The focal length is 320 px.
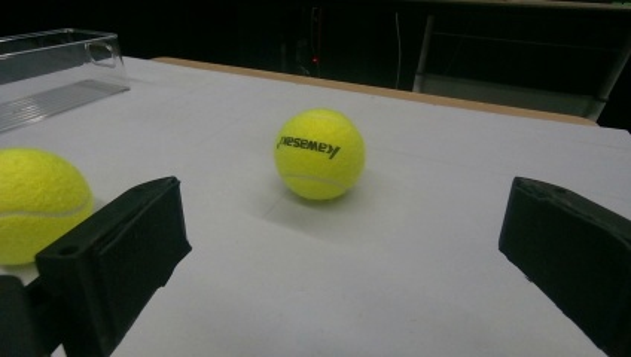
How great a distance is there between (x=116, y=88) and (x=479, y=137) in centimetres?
46.5

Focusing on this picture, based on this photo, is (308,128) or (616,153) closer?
(308,128)

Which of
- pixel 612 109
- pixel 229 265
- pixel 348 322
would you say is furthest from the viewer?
pixel 612 109

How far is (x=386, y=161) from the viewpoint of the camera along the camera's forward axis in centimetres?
29.8

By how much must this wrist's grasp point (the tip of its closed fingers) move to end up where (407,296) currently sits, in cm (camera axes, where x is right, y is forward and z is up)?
(4.1, 6.4, -5.8)

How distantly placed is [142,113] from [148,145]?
89 mm

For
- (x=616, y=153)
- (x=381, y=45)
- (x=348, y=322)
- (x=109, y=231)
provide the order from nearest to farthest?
1. (x=109, y=231)
2. (x=348, y=322)
3. (x=616, y=153)
4. (x=381, y=45)

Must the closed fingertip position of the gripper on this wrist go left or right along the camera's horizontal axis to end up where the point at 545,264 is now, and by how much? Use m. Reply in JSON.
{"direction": "right", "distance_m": 0.046}

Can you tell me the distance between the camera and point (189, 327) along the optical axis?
15.9 cm

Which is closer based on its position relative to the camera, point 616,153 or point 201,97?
point 616,153

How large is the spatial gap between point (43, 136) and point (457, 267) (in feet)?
1.317

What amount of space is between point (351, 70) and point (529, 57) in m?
0.836

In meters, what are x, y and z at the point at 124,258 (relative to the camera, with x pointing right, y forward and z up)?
(-0.039, 0.065, -0.016)

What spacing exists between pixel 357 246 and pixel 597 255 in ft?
0.492

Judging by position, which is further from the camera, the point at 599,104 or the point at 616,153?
the point at 599,104

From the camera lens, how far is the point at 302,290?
0.587ft

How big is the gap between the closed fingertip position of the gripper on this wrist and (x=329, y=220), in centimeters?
11.8

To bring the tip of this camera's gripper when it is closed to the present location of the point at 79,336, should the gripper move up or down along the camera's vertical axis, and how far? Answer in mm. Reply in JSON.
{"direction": "down", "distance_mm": 22}

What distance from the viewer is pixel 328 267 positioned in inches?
7.61

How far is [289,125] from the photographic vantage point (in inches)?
8.61

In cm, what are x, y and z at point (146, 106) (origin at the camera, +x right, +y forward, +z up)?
(-21.0, 40.2, 9.0)

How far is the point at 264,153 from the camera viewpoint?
1.006 feet

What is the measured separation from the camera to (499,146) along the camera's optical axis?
326mm

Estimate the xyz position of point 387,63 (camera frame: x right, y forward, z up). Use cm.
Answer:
(36.8, 163.4, 58.2)

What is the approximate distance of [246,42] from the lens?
1.521 meters

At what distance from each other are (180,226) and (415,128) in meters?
0.316

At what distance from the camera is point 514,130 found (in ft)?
1.170
